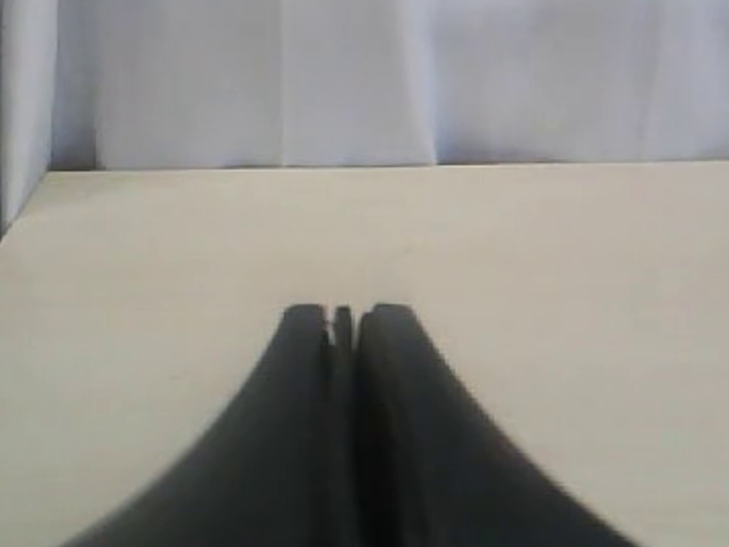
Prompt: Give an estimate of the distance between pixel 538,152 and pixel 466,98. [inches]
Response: 2.5 inches

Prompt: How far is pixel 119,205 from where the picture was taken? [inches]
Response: 26.2 inches

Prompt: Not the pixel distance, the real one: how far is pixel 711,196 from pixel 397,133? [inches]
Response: 8.2 inches

